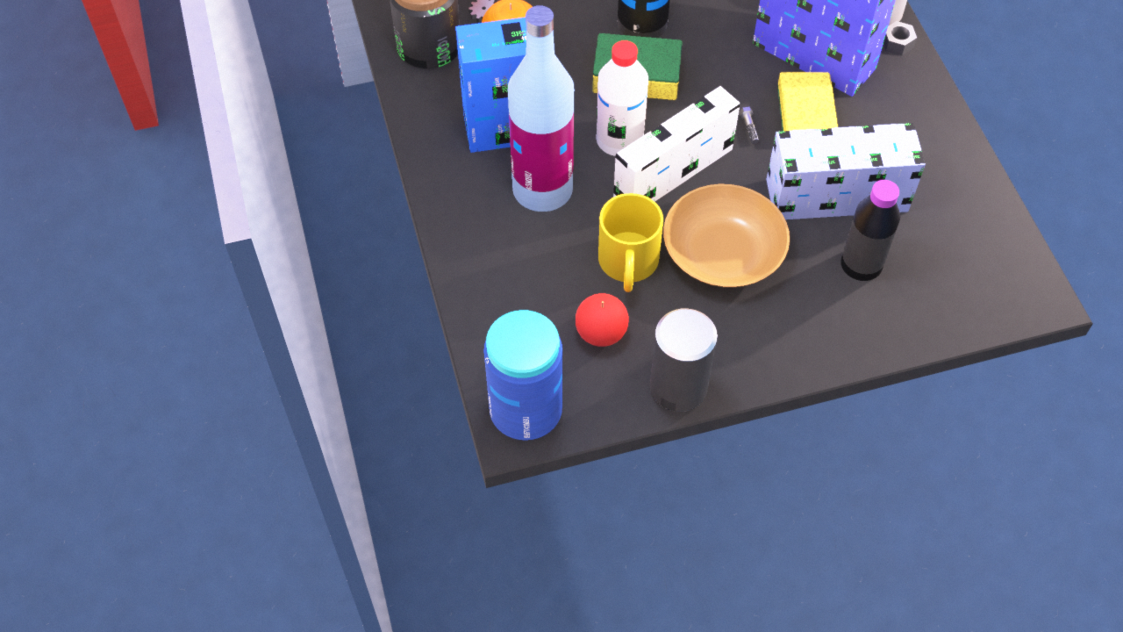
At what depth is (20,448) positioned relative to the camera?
2.425 m

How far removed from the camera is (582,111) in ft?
5.855

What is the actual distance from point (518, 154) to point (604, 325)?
237 mm

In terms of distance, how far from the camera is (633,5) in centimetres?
180.1

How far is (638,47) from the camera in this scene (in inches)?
70.52

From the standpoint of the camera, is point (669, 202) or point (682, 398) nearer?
point (682, 398)

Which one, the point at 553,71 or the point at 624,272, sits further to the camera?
the point at 624,272

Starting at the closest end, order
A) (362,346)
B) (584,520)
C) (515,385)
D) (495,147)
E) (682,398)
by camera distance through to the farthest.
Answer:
(515,385) → (682,398) → (495,147) → (584,520) → (362,346)

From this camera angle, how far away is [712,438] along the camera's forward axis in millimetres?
2435

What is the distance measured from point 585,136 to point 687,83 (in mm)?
163

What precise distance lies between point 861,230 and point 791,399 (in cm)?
21.1

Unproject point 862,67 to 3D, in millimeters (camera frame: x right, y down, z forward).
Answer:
(389, -321, 1761)

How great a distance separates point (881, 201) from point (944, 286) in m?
0.177

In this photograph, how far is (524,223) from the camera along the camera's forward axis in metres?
1.689

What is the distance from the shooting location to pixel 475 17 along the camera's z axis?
6.135 ft

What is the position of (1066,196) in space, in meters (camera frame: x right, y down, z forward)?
(1.007, -0.239, 2.722)

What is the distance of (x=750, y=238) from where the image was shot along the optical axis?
167.2cm
